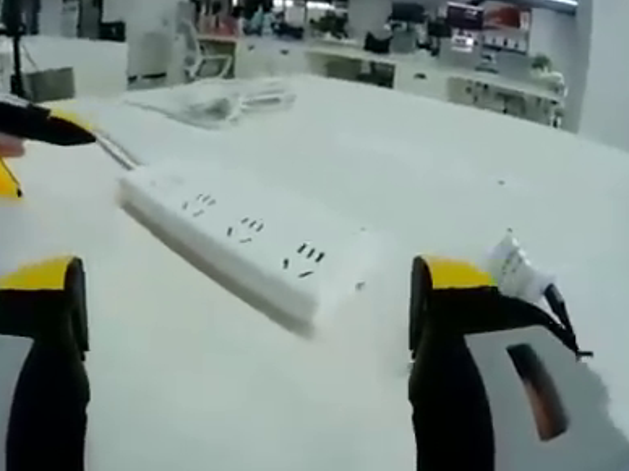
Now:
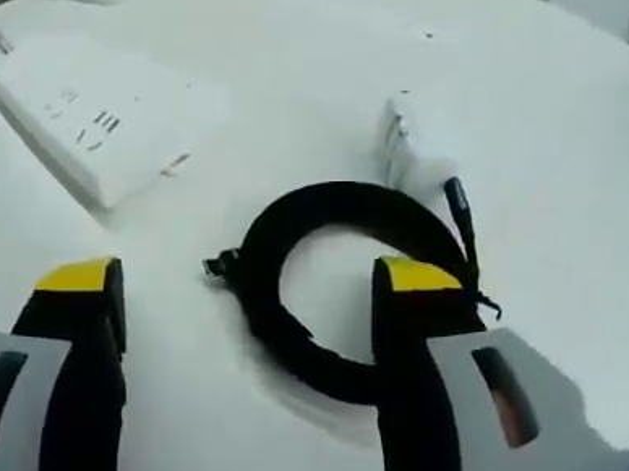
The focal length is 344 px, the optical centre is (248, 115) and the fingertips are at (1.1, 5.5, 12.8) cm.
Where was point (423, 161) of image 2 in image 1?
[538, 277]
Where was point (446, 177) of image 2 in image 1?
[546, 284]
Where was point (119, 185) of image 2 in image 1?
[322, 308]
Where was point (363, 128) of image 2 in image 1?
[477, 260]
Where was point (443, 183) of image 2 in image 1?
[544, 289]
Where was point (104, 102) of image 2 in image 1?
[296, 234]
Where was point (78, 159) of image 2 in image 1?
[289, 284]
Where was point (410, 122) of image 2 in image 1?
[525, 251]
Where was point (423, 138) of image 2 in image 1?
[535, 261]
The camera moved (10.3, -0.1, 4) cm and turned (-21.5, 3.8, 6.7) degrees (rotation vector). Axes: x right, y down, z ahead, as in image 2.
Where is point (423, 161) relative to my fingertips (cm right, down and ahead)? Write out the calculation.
Same point in image 1: (538, 277)
Lens distortion: too large to triangulate
Estimated depth ≈ 13.5 cm
Right of the camera ≈ 7.6 cm
Down from the camera ≈ 2.0 cm
From the fingertips = (right, down, depth) - fingertips = (7.6, 2.0, 13.5) - (1.1, 5.5, 12.8) = (6.5, -3.5, 0.7) cm
Is that point where the fingertips would close? no
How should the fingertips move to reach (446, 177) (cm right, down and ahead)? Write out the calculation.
Same point in image 1: (546, 284)
Lens distortion: too large to triangulate
Estimated depth ≈ 13.9 cm
Right of the camera ≈ 9.2 cm
Down from the camera ≈ 2.9 cm
From the fingertips = (right, down, depth) - fingertips = (9.2, 2.9, 13.9) - (1.1, 5.5, 12.8) = (8.1, -2.6, 1.1) cm
Is that point where the fingertips would close? no
